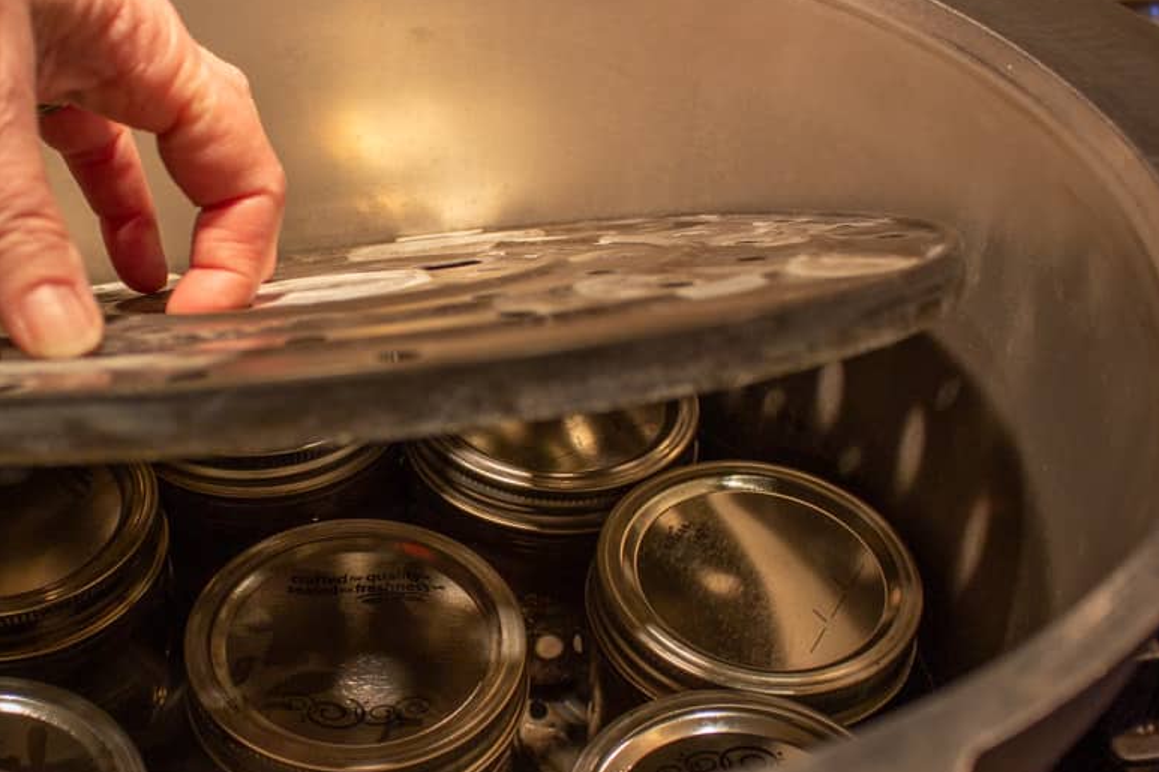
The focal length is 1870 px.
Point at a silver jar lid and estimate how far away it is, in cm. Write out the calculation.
Pixel: (356, 667)
Edges: (186, 667), (521, 667)
Size in pixels = 521 − 186 = 335 px
Physical size ≈ 7.3 cm
Distance = focal length × physical size ÷ size in pixels = 1870 × 7.3 ÷ 335 = 40.7 cm
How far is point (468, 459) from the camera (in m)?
0.45
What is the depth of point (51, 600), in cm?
41.1
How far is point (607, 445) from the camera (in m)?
0.47
